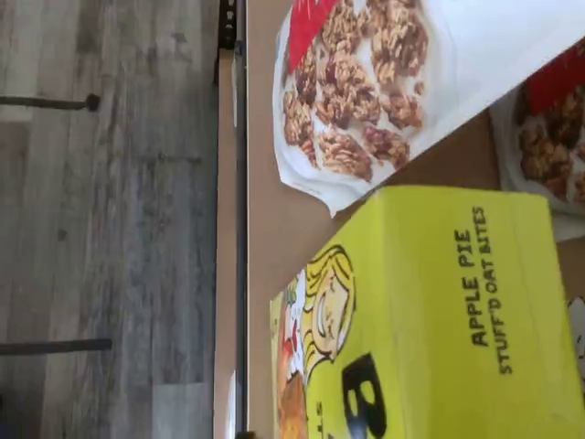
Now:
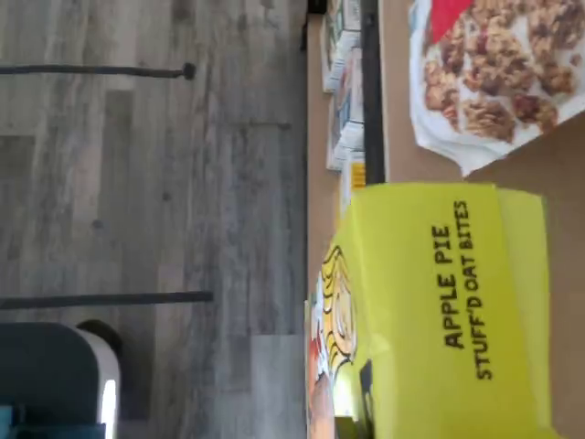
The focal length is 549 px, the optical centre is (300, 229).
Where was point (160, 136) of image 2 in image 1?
[58, 170]
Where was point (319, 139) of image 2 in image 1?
[230, 175]
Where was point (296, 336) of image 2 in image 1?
[204, 383]
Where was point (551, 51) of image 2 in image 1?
[395, 79]
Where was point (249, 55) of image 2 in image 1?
[159, 88]
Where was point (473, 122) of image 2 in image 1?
[330, 158]
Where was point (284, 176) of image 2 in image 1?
[194, 213]
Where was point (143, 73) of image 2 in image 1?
[42, 104]
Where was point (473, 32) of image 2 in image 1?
[323, 59]
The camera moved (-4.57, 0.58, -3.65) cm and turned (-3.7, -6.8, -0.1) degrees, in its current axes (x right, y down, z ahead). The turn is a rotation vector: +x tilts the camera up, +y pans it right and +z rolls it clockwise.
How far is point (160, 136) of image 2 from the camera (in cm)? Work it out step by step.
Match in image 1: (58, 170)
Lens distortion: small
Corrected for the turn = (58, 170) rotated by (3.7, 6.8, 0.1) degrees = (131, 137)
Parallax in x = 131 - 160 = -29 px
Pixels from centre = 131 - 300 = -169 px
Depth = (focal length * move right - pixels from centre * move ahead) / parallax = (549 * (-4.57) - (-169) * (-3.65)) / (-29) = (-2508.93 - 616.85) / (-29) = -3125.78 / (-29) = 107.8 cm
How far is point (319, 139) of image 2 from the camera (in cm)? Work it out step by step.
Match in image 1: (230, 175)
Lens distortion: small
Corrected for the turn = (230, 175) rotated by (3.7, 6.8, 0.1) degrees = (295, 139)
Parallax in x = 295 - 319 = -24 px
Pixels from centre = 295 - 300 = -5 px
Depth = (focal length * move right - pixels from centre * move ahead) / parallax = (549 * (-4.57) - (-5) * (-3.65)) / (-24) = (-2508.93 - 18.25) / (-24) = -2527.18 / (-24) = 105.3 cm
